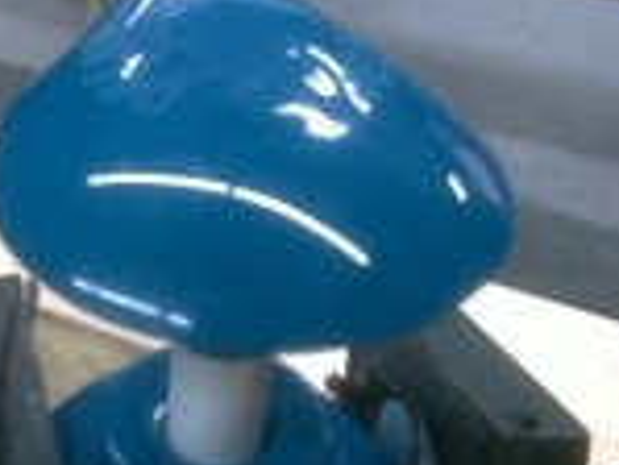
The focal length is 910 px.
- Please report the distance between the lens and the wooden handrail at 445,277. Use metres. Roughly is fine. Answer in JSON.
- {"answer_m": null}
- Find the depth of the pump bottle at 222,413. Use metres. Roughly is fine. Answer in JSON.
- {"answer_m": 0.07}
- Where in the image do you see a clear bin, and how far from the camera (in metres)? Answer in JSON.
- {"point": null, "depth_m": null}
